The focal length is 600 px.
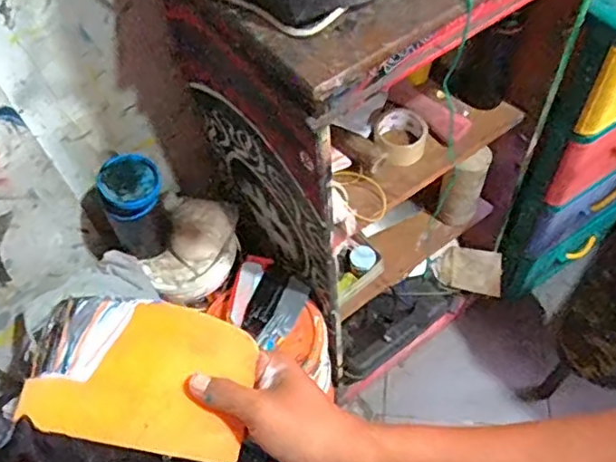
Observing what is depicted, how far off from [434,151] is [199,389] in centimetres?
75.5

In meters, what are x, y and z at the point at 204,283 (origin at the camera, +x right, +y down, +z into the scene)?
(-0.181, 0.094, 1.061)

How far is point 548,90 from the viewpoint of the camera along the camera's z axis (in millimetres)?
1025

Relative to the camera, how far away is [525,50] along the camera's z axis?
98.3 cm

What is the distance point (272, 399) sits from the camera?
0.384m

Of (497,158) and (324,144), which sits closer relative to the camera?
(324,144)

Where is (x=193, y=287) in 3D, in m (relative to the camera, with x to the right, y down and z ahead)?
(-0.200, 0.100, 1.060)

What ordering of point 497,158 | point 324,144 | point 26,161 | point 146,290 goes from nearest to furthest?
point 324,144 < point 26,161 < point 146,290 < point 497,158

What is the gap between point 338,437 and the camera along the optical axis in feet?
1.232

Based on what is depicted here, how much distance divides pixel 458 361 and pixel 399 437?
1.180 metres

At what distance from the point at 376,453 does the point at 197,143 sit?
77.5cm

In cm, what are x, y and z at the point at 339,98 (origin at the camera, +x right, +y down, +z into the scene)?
(3.4, -14.3, 64.9)

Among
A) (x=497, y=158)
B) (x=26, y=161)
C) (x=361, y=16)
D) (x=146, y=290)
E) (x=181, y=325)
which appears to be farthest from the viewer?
(x=497, y=158)

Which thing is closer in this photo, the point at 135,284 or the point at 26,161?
the point at 26,161

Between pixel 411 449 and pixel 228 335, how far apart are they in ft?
0.480

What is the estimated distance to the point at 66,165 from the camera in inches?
39.25

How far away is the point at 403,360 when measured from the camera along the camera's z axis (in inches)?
59.32

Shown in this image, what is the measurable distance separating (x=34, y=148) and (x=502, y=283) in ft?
3.471

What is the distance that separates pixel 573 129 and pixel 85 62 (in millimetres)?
834

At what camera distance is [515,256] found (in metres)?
1.397

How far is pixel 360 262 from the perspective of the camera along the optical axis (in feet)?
3.907

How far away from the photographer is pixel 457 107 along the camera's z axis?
1095 millimetres

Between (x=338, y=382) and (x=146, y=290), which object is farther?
(x=338, y=382)
